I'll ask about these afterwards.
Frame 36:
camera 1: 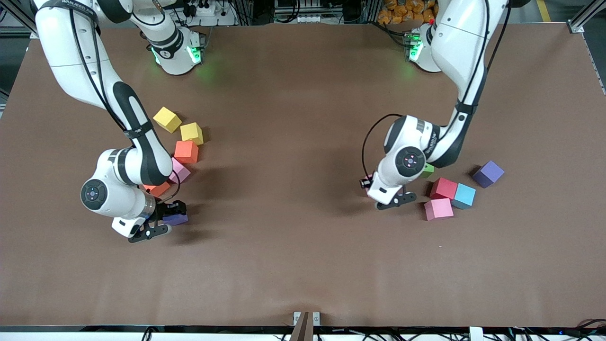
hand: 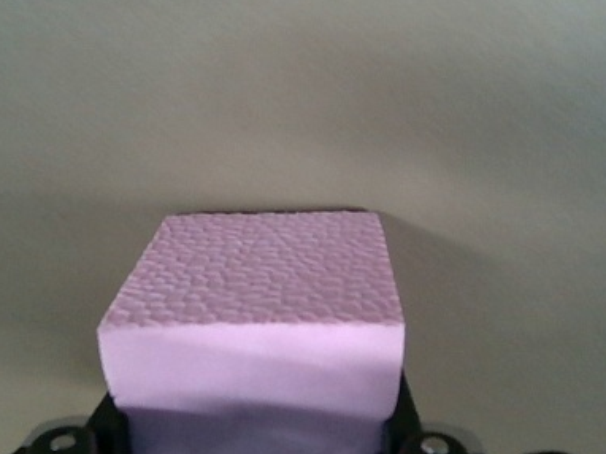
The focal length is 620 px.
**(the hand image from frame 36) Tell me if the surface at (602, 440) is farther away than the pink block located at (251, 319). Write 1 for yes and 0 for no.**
1

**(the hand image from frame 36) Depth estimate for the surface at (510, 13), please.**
Around 15.5 cm

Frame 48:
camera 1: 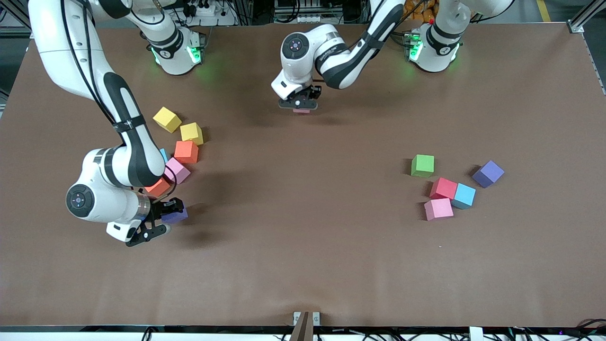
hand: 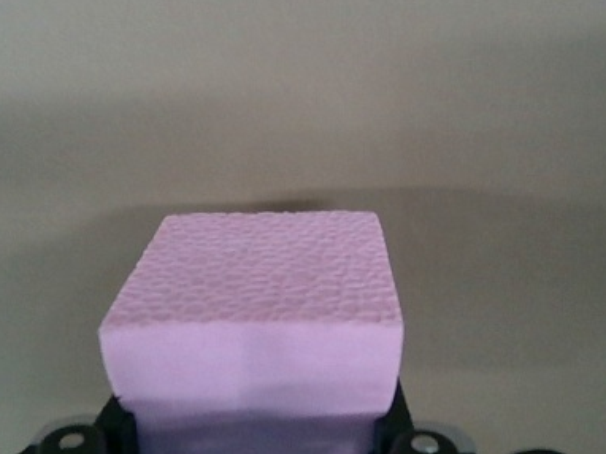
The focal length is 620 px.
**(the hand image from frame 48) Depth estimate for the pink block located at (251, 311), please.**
Around 12.2 cm

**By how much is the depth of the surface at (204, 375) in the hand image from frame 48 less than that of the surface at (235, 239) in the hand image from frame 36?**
3.4 cm

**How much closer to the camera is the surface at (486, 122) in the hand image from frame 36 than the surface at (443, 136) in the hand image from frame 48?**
3.8 cm

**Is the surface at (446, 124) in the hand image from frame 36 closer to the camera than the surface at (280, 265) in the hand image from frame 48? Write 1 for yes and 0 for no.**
0

